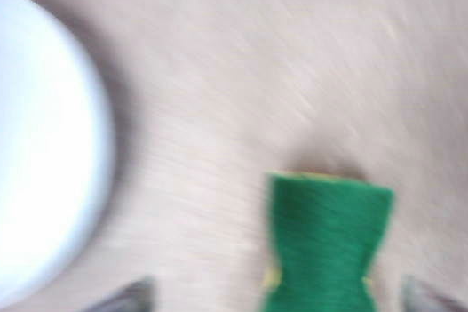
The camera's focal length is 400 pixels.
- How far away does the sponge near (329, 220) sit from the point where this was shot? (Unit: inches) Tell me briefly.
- The camera sees the sponge near (329, 220) at a depth of 8.1 inches.
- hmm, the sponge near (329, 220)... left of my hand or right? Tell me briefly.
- Relative to the end effector, the sponge near (329, 220) falls on the right.
